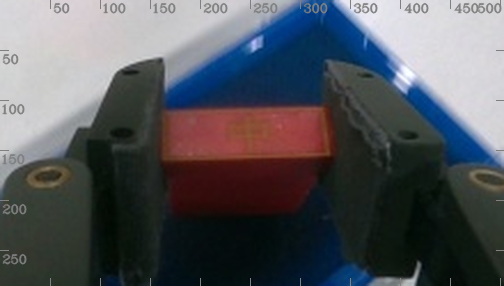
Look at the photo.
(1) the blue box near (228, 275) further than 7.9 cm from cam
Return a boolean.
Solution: True
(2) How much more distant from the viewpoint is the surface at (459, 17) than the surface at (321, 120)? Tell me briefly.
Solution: 8.0 cm, approximately.
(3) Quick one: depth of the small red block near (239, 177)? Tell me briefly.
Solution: Roughly 11.0 cm from the viewpoint.
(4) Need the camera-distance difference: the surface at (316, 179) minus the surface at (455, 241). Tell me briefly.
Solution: Close to 4.1 cm.
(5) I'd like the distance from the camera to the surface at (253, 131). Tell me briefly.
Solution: Close to 10.6 cm.
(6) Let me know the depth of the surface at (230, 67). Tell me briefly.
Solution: Roughly 16.0 cm from the viewpoint.
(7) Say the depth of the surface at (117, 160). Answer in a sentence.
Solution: That's 7.9 cm.
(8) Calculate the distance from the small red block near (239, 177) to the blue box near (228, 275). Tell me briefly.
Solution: Approximately 3.9 cm.
